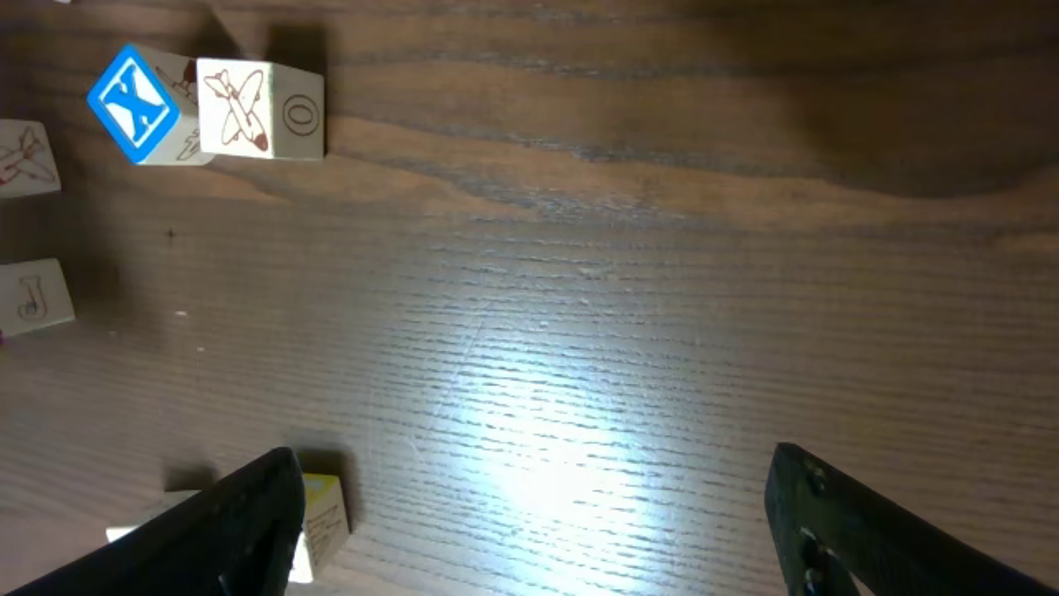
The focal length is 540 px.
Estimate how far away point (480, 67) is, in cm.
18.1
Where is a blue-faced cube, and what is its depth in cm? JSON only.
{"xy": [141, 96], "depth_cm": 18.1}
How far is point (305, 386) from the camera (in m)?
0.23
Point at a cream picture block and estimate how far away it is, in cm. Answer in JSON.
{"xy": [258, 96], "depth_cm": 17.0}
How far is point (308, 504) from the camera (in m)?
0.22
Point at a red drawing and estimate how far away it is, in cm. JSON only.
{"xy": [240, 123], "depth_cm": 17.4}
